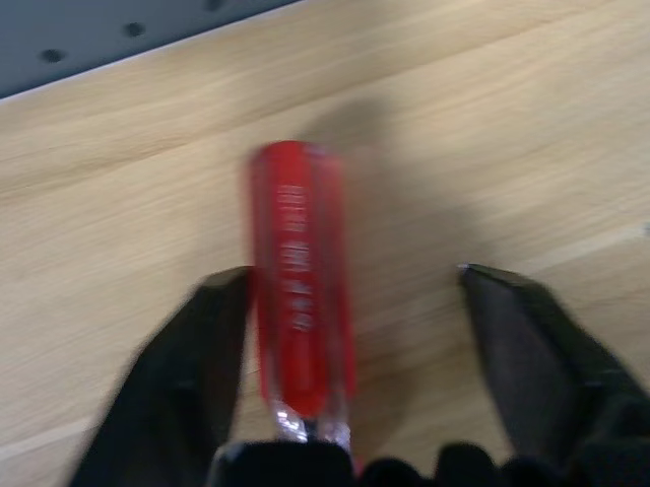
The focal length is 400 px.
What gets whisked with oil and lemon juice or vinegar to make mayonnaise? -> Egg yolks
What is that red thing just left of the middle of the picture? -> A screwdriver with a red handle
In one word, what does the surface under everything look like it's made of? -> Wood
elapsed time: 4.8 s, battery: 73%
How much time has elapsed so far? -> The elapsed time is 4.8 seconds.
Could you check which is nearer to the camera, the red screwdriver at [300, 305] or point [296, 92]? -> The red screwdriver at [300, 305].
Depth estimate for point [170, 87], please. -> 12.1 cm.
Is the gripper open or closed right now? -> The gripper is open.
